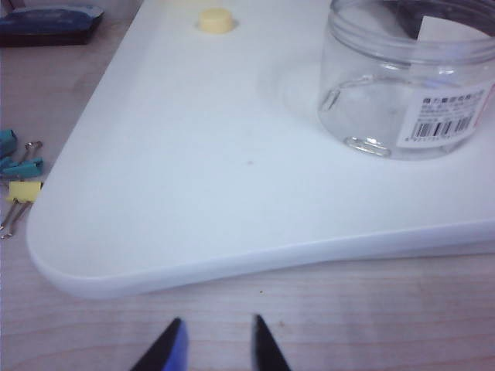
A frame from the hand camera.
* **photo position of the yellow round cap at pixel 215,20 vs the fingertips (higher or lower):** higher
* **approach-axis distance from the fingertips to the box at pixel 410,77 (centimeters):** 11.2
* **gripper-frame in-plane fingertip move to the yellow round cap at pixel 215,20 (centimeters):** left 3.0 / up 5.5
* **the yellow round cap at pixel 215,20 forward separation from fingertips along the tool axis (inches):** 11.9
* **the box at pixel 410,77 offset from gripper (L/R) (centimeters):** right 8.4
